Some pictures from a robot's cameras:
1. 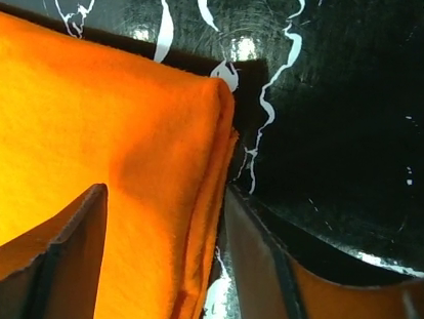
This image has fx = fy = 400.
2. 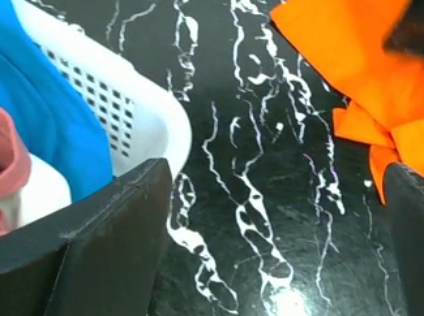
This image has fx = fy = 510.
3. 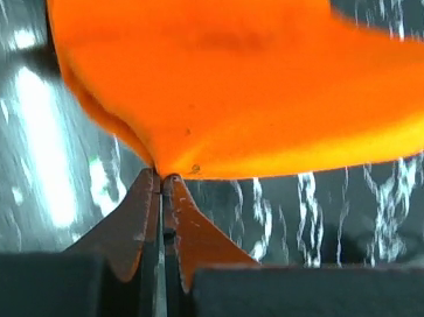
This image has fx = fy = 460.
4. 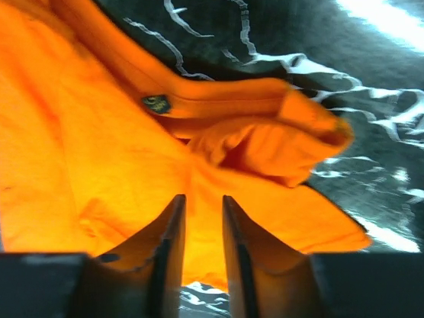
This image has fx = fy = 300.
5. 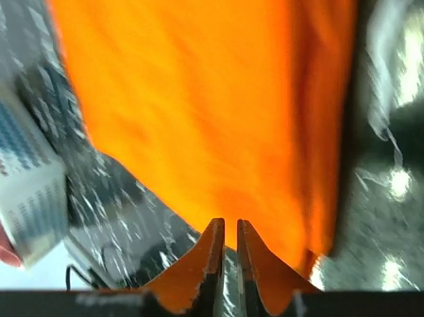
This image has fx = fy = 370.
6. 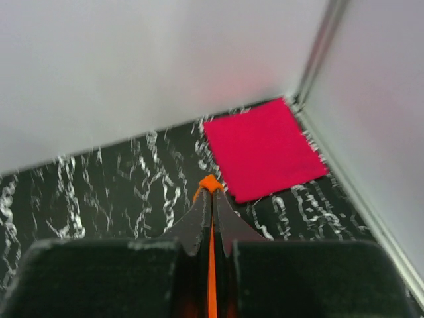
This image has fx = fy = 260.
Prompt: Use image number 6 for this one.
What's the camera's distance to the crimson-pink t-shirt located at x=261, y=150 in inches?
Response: 24.1 inches.

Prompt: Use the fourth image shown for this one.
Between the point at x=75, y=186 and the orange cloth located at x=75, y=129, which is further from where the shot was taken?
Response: The point at x=75, y=186.

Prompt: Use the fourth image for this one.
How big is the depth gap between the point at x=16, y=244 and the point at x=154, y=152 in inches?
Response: 5.1 inches.

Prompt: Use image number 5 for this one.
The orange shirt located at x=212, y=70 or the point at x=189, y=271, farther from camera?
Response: The orange shirt located at x=212, y=70.

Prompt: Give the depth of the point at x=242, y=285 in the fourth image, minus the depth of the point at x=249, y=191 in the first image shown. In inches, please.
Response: -2.9 inches.

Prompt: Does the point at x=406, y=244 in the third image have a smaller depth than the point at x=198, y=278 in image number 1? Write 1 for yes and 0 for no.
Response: 0

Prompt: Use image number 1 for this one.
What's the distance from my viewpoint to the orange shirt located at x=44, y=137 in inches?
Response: 6.5 inches.

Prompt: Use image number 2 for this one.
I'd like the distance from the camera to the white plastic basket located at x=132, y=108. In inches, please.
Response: 13.5 inches.

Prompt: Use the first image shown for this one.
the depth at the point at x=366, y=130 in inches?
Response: 4.8 inches.

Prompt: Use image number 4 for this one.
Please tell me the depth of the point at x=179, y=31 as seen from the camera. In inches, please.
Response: 6.1 inches.

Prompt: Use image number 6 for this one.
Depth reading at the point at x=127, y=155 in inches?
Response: 24.7 inches.

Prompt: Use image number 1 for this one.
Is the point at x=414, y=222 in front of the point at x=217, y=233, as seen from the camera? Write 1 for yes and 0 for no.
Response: 1

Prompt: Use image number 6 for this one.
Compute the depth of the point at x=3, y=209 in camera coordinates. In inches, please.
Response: 22.1 inches.

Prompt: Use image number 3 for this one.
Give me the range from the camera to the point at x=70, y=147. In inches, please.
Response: 11.8 inches.

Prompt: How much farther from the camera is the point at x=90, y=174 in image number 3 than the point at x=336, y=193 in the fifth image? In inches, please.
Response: 6.1 inches.

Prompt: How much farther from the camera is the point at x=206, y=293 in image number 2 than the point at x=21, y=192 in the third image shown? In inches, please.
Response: 4.1 inches.

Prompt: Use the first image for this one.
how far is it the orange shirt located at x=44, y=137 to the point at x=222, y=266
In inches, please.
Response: 3.7 inches.

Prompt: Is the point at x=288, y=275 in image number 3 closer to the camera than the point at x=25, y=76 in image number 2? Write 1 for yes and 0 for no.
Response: 1

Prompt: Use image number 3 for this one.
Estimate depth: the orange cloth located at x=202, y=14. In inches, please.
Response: 11.5 inches.

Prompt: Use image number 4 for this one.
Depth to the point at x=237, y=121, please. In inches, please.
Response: 6.7 inches.

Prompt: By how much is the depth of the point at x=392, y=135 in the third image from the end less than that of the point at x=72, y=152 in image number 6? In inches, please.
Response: 18.0 inches.

